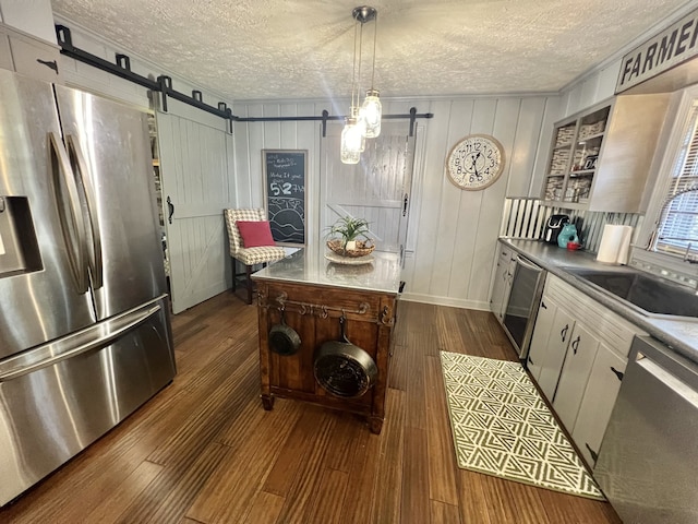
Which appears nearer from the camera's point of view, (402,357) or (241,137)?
(402,357)

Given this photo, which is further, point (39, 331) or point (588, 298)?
point (588, 298)

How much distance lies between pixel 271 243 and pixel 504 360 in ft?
9.77

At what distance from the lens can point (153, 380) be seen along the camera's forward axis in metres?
1.89

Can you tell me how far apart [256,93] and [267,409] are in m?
3.42

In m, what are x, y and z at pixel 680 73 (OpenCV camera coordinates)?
(1.95, -1.11, 1.68)

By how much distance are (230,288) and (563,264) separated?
3855 mm

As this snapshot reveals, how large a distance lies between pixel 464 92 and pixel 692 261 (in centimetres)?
242

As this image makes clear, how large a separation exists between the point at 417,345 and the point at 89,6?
11.4 feet

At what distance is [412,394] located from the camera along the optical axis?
210cm

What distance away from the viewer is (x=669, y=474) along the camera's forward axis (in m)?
1.05

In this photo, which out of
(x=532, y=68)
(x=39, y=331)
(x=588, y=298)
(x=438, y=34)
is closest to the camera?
(x=39, y=331)

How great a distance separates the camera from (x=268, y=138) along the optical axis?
12.6ft

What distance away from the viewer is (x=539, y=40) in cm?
199

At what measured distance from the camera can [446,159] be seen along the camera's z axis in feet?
11.0

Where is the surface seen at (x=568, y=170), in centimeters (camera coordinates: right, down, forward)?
(203, -84, 264)

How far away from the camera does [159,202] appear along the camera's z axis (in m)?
3.02

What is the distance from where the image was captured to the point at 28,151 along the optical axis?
1198mm

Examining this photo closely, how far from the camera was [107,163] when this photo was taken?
1479mm

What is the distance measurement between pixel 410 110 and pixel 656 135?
7.00 feet

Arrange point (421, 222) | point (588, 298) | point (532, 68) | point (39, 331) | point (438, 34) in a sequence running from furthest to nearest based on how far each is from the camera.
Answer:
1. point (421, 222)
2. point (532, 68)
3. point (438, 34)
4. point (588, 298)
5. point (39, 331)

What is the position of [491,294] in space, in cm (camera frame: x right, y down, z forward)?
(177, 40, 355)

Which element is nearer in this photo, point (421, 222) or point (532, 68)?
point (532, 68)
